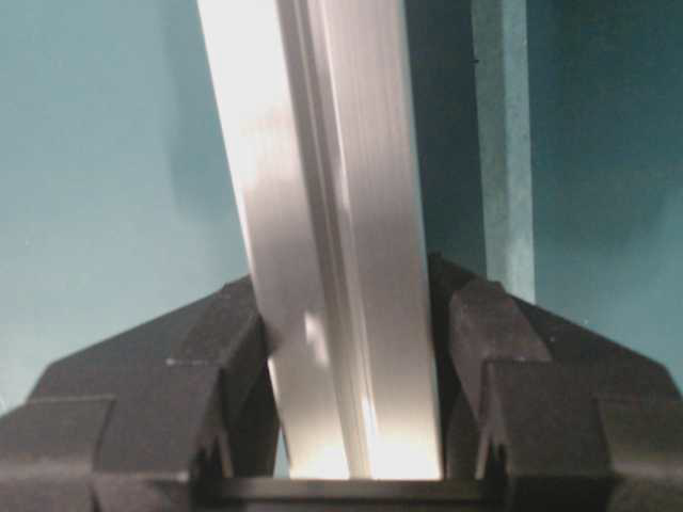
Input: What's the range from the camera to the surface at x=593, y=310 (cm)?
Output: Depth: 17.5 centimetres.
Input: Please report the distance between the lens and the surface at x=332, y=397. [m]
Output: It's about 0.127 metres away.
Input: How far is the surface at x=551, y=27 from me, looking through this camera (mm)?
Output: 149 millimetres or so.
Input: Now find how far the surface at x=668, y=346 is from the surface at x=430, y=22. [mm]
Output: About 101 millimetres apart.
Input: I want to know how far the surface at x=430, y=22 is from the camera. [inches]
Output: It's roughly 5.9 inches from the lens.
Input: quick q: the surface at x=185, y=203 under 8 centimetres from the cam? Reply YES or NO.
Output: NO
